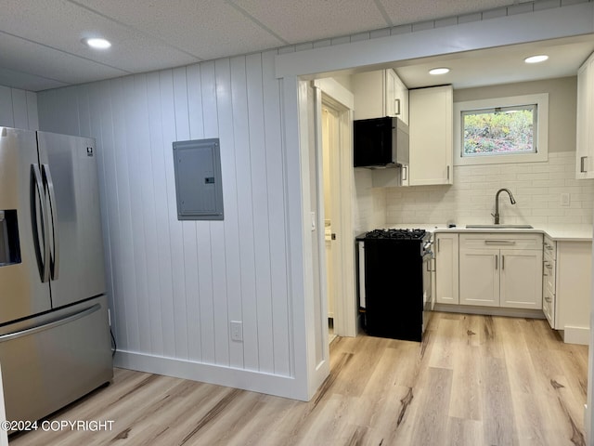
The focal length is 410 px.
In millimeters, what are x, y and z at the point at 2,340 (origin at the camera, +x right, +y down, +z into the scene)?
(-1580, 630, 2225)

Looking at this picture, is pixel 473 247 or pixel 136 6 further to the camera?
pixel 473 247

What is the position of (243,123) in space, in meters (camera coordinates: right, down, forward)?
(-0.33, -0.62, 2.59)

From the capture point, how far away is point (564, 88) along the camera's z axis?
4.11 metres

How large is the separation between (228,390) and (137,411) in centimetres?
57

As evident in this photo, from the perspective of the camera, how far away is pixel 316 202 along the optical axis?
2.74 meters

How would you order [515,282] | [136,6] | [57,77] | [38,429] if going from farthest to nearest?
[515,282] → [57,77] → [38,429] → [136,6]

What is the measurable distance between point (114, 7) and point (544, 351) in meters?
3.61

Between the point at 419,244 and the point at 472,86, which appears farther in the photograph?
the point at 472,86

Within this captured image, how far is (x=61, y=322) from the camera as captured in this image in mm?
2539

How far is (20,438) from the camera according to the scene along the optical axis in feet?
7.59

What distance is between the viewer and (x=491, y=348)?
10.8ft

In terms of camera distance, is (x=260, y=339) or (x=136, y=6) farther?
(x=260, y=339)

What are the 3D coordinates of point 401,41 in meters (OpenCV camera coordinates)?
(0.54, -0.94, 2.14)

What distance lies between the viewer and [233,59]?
2.58 m

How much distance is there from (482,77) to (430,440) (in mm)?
3328

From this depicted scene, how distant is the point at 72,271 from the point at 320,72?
1.97 meters

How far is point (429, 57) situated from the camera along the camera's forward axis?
2.11 meters

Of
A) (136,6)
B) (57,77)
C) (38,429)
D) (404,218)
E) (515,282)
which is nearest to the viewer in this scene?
(136,6)

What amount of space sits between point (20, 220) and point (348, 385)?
2.24m

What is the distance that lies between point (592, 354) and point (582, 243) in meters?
1.55

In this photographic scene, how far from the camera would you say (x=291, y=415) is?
242 centimetres

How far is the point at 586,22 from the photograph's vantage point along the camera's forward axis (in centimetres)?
182
